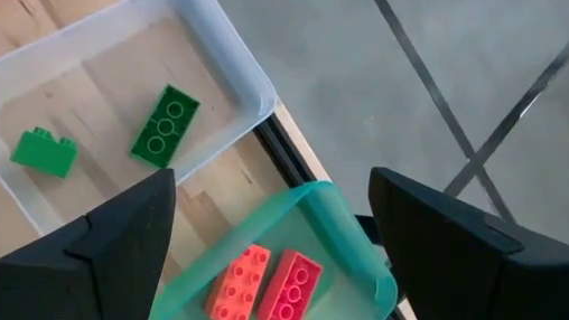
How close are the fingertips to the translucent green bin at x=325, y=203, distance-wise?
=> 22.1 cm
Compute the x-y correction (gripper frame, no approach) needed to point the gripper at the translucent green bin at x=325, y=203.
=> right 6.2 cm and down 12.2 cm
